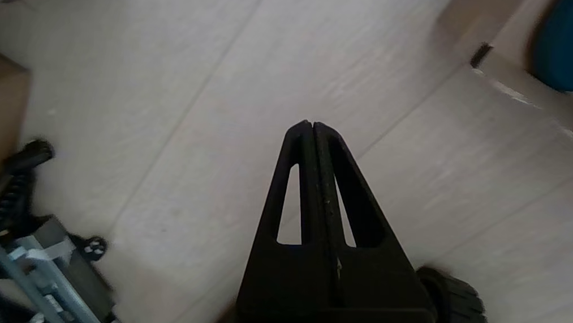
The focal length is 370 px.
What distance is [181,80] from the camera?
428 millimetres

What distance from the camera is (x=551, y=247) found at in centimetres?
47.2

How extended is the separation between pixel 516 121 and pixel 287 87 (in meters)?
0.24

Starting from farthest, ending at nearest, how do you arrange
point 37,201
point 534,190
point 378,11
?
point 37,201, point 534,190, point 378,11

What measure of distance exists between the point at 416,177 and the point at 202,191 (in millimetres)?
288

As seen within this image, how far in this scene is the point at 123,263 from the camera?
0.65 meters

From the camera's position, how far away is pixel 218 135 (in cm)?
46.2

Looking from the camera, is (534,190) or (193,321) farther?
(193,321)

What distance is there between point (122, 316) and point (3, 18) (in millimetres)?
587

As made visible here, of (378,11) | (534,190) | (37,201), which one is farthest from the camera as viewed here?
(37,201)

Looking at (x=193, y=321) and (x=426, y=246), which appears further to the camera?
(x=193, y=321)

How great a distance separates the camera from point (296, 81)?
40.1cm

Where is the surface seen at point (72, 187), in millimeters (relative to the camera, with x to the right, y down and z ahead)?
(-332, 40, 562)

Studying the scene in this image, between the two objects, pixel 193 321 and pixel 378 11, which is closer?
pixel 378 11

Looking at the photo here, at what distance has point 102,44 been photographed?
1.378 ft

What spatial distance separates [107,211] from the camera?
58.0cm

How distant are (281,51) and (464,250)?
1.168ft

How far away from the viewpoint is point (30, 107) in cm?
49.0

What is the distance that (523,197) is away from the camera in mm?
434

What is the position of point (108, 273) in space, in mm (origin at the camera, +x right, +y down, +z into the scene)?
(-330, 207, 675)

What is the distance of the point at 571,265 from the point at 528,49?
0.31 metres

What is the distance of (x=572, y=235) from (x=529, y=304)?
14.0 cm

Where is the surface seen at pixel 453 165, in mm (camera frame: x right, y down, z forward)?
(192, 4, 426)
